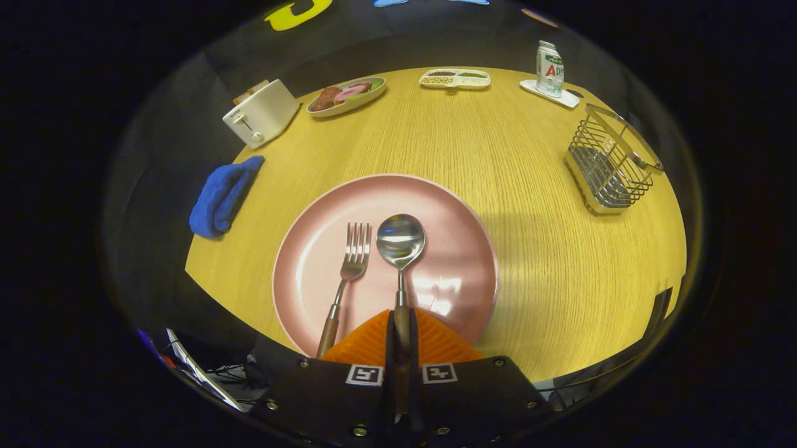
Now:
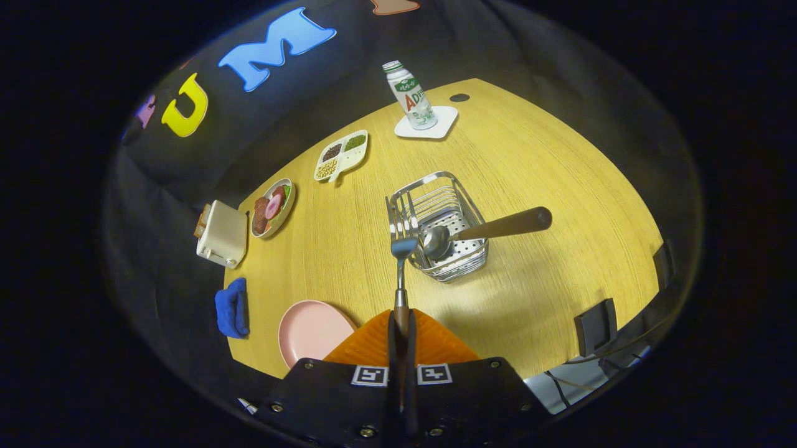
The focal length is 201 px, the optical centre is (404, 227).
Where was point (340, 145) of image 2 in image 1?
[453, 72]
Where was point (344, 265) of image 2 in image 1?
[455, 158]
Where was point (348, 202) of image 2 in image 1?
[462, 109]
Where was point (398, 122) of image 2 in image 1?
[524, 80]
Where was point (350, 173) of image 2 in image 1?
[467, 91]
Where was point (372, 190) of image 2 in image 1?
[498, 109]
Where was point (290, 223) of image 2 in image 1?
[364, 110]
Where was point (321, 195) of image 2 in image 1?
[422, 97]
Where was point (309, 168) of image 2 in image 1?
[407, 78]
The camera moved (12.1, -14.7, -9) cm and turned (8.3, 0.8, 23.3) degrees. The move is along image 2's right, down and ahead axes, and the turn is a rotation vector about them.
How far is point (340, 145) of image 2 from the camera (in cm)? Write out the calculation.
In image 1: (453, 72)
Lens distortion: too large to triangulate
Depth ≈ 48.1 cm
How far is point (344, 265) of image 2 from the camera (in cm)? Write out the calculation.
In image 1: (455, 158)
Lens distortion: too large to triangulate
Depth ≈ 31.4 cm
